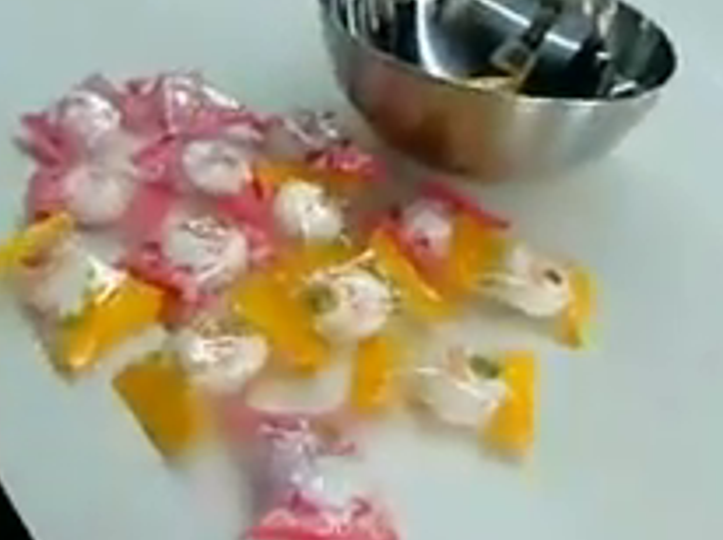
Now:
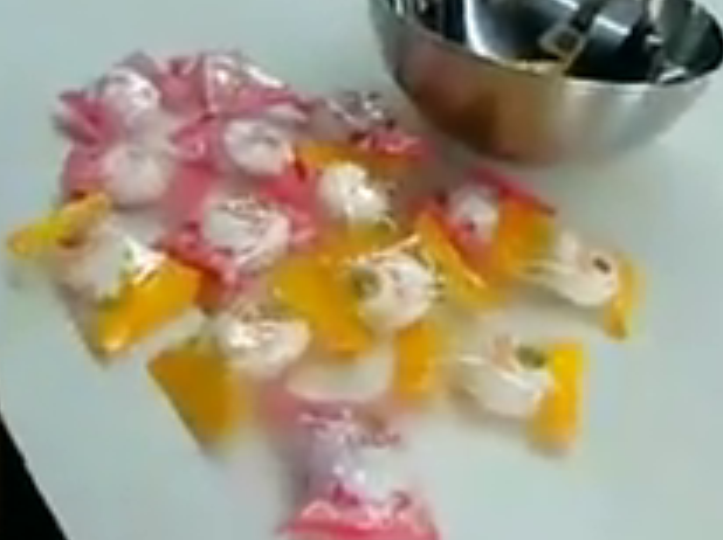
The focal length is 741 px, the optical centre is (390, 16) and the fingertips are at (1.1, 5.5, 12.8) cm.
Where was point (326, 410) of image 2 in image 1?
[284, 421]
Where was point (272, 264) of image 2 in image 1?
[231, 281]
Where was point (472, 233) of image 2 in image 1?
[426, 247]
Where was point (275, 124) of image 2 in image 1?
[233, 144]
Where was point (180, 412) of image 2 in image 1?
[144, 425]
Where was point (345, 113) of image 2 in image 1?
[301, 133]
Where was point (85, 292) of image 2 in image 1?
[50, 312]
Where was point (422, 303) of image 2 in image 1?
[379, 316]
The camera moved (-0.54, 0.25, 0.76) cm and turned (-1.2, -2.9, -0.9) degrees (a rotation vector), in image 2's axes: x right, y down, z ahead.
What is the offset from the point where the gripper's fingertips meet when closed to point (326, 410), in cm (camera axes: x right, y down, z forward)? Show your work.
In image 1: (284, 421)
Lens distortion: too large to triangulate
Depth ≈ 21.7 cm
Right of the camera ≈ -2.1 cm
Down from the camera ≈ 12.9 cm
From the fingertips = (right, down, depth) - fingertips = (-2.1, 12.9, 21.7) - (1.1, 5.5, 12.8) = (-3.2, 7.4, 8.9) cm
Would closing now pinch that exact spot? no
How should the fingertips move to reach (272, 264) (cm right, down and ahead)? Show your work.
In image 1: (231, 281)
Lens distortion: too large to triangulate
Depth ≈ 28.4 cm
Right of the camera ≈ -4.8 cm
Down from the camera ≈ 10.0 cm
From the fingertips = (right, down, depth) - fingertips = (-4.8, 10.0, 28.4) - (1.1, 5.5, 12.8) = (-5.9, 4.5, 15.6) cm
Would closing now pinch that exact spot? no
